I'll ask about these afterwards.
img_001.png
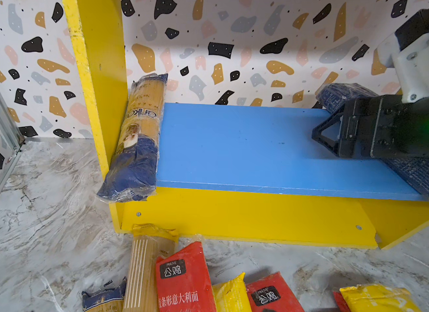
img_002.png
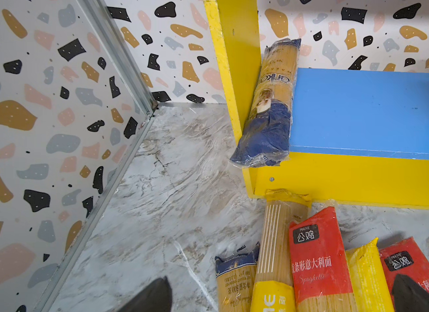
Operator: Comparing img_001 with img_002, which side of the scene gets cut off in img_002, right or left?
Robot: Right
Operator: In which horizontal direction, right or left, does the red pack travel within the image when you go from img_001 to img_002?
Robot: Right
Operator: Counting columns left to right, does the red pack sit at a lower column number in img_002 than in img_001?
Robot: No
